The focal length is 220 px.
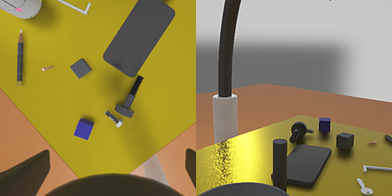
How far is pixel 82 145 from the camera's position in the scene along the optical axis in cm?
47.2

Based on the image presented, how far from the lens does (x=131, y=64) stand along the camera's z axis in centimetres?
43.2

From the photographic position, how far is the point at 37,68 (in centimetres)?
45.8

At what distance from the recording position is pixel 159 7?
41.2 centimetres

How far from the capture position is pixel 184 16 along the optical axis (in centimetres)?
41.7
